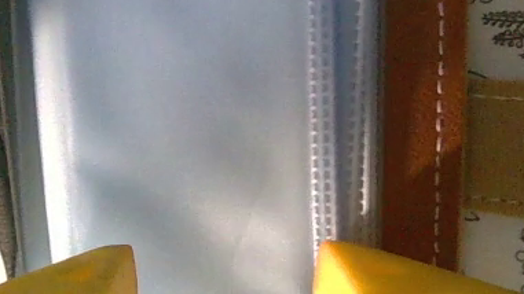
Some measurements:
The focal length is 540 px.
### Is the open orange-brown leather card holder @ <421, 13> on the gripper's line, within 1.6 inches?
no

